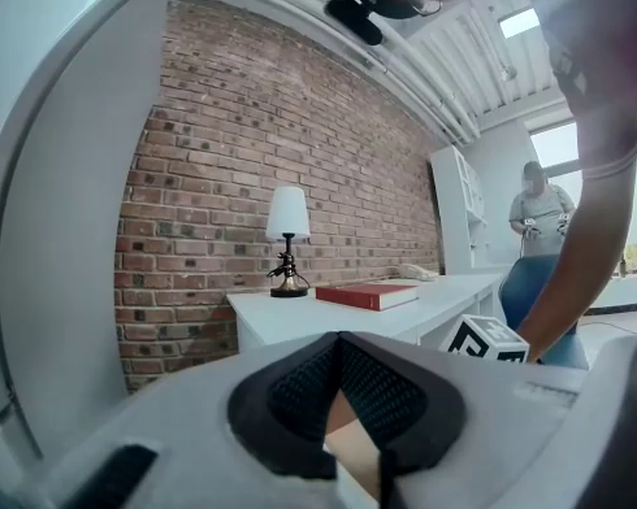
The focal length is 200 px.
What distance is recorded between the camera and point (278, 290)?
0.654 metres

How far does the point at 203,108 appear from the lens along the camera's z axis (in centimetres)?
65.8

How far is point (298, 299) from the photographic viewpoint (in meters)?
0.603

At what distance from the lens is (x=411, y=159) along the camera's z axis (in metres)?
1.556

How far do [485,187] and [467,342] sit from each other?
297.4cm

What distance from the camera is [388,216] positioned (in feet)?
4.157

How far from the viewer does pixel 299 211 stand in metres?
0.664

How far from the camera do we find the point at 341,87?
1.133m

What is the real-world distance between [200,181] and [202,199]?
7.4 cm

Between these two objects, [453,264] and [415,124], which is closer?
[453,264]

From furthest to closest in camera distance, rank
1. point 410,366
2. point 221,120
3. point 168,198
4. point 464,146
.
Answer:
point 464,146, point 221,120, point 168,198, point 410,366

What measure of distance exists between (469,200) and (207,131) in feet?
6.851

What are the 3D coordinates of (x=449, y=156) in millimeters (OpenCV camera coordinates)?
(1227, -913, 1492)

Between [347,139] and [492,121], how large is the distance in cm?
263.7

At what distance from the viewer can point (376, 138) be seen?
1286mm

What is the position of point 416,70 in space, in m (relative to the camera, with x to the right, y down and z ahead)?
(0.950, -1.798, 1.321)

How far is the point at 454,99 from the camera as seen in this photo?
4.765 feet

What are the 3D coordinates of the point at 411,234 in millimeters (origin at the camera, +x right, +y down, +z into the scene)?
(720, -151, 1421)

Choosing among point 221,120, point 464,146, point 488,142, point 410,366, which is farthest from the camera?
point 464,146

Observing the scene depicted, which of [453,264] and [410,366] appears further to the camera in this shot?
[453,264]

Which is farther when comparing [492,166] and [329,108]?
[492,166]

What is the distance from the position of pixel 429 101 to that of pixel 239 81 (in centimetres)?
197.6

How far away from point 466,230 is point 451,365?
72.35 inches
